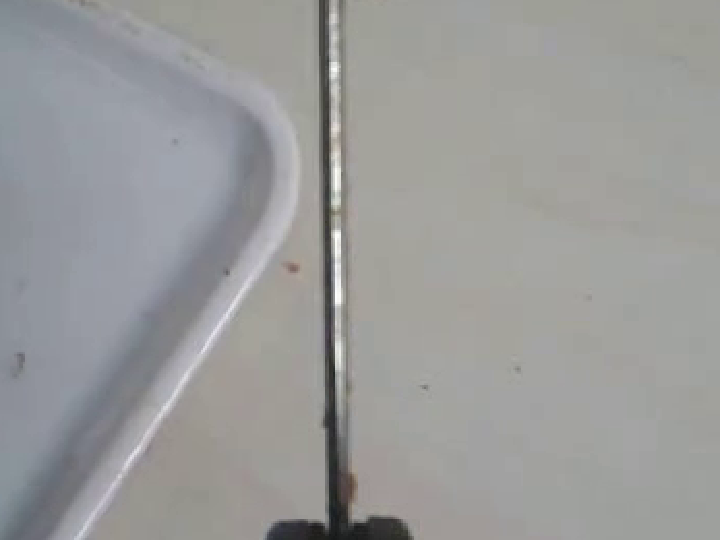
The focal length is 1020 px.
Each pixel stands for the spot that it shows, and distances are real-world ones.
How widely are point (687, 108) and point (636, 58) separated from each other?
0.017 meters

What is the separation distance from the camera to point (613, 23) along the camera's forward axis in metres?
0.246

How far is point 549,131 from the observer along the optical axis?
0.240 m

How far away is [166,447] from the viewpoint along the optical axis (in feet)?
0.755

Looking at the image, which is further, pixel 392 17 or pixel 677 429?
pixel 392 17

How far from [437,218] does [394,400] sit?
0.044 metres

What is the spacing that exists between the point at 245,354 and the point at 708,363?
0.331 feet

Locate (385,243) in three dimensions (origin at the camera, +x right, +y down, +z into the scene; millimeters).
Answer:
(6, -6, 237)

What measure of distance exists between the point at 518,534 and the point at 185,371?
81mm

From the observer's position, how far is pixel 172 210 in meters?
0.248

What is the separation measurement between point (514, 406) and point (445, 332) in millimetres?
22

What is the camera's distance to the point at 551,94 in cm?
24.3

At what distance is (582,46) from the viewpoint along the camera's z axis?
246mm

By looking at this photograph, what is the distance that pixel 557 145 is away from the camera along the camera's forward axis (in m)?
0.238

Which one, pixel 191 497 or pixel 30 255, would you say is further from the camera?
pixel 30 255

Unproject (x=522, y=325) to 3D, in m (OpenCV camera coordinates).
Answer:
(0.036, 0.012, 0.226)

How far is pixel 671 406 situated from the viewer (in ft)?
0.709

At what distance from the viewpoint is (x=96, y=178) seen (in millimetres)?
254

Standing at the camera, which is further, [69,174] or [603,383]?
[69,174]

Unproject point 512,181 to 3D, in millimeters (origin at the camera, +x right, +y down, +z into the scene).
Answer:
(35, -20, 237)

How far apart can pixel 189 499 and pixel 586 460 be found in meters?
0.087
